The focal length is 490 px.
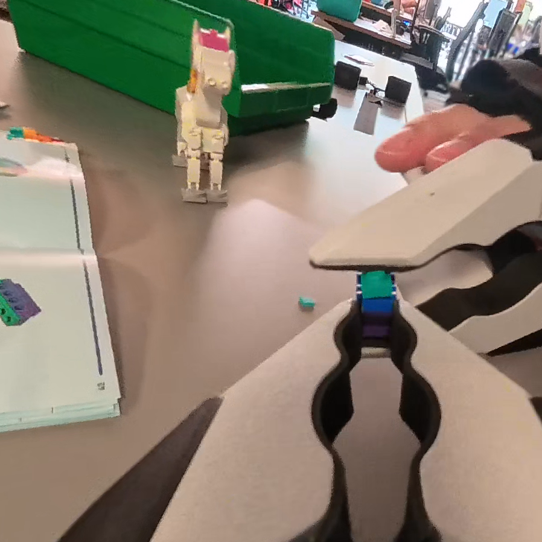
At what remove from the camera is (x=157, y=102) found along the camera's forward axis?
575 mm

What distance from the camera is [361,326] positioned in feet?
0.415

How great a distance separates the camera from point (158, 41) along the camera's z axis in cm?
53.7

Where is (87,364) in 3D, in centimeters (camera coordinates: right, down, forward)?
(-7.2, 4.2, 22.5)

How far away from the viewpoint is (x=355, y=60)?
7.583 feet

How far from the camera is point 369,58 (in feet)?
8.122

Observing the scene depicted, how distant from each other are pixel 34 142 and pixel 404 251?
12.79 inches

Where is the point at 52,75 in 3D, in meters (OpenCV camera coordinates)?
(-0.200, -0.186, 0.597)

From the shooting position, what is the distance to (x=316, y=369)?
0.101 metres

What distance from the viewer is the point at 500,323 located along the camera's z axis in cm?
15.6

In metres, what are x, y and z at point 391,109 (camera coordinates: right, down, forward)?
(0.379, -0.458, 1.465)

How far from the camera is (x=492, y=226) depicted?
0.427 ft

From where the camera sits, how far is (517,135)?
0.131 metres
